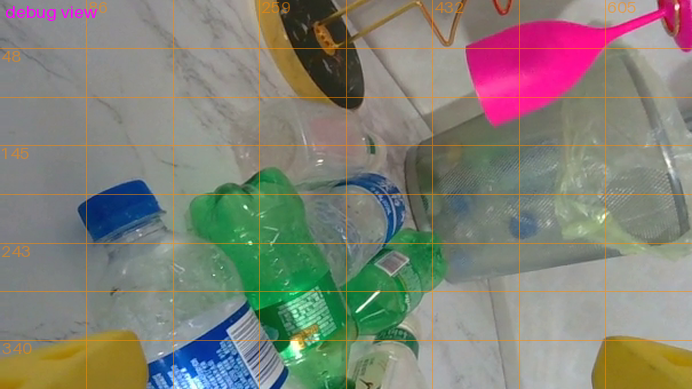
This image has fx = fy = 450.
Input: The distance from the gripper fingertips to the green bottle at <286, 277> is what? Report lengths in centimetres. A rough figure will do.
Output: 15 centimetres
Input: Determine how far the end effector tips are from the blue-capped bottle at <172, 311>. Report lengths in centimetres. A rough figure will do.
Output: 12 centimetres
